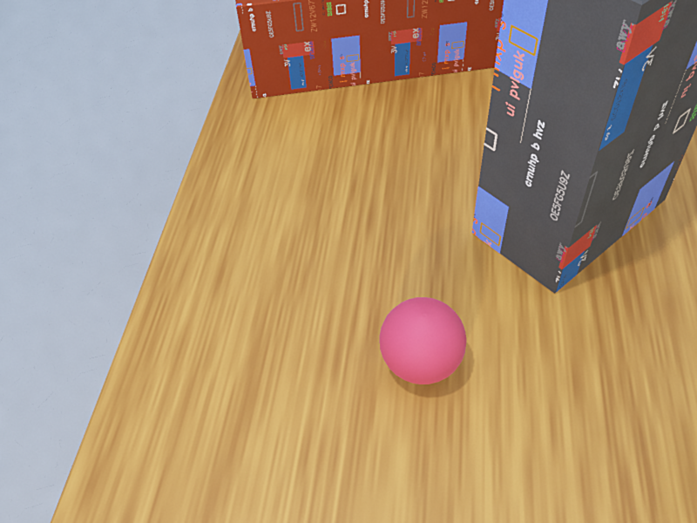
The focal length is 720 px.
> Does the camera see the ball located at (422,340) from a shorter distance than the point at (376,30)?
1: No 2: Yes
2: Yes
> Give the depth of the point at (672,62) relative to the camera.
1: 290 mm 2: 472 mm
1: 290 mm
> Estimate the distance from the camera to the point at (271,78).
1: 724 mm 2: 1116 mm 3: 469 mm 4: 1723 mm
3: 469 mm
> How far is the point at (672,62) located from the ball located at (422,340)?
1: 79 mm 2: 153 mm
2: 153 mm
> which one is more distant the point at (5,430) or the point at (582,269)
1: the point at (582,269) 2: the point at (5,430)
2: the point at (5,430)
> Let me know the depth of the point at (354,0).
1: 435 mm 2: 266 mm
1: 435 mm
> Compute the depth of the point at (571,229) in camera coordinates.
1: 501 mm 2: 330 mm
2: 330 mm
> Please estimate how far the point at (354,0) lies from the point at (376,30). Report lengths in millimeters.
26 mm
